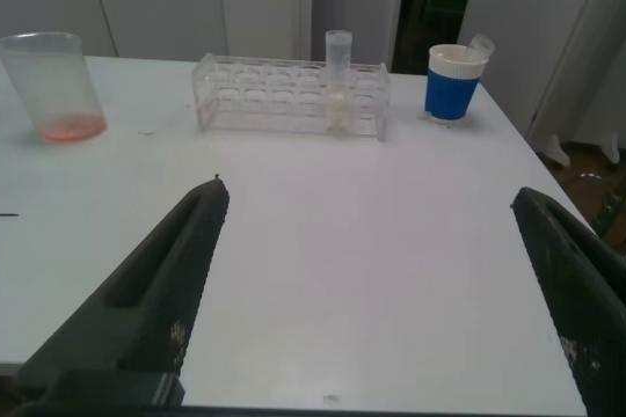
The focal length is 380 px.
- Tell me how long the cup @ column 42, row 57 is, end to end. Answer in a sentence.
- The actual length of the cup @ column 42, row 57 is close to 12.0 centimeters.
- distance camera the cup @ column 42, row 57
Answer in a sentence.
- The estimated depth of the cup @ column 42, row 57 from the camera is 38.1 centimeters.
